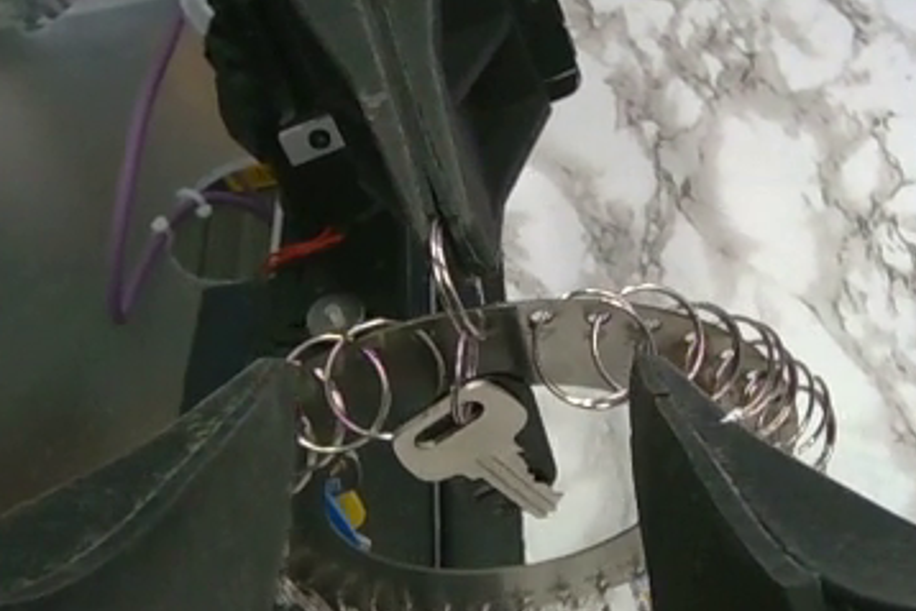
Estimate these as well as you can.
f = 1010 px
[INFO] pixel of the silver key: column 484, row 448
